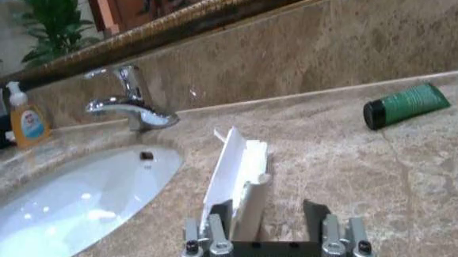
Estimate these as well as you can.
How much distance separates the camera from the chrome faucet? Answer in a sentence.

I'd say 22.1 in.

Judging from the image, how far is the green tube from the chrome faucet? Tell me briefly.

Roughly 20.4 in in a straight line.

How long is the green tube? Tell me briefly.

Somewhere around 3.9 in.

